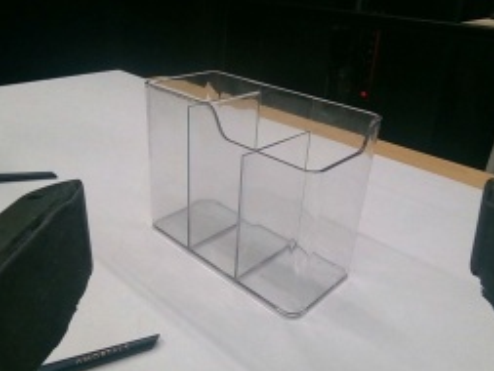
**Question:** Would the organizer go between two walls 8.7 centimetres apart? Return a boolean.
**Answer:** False

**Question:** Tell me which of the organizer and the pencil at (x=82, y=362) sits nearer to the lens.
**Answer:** The pencil.

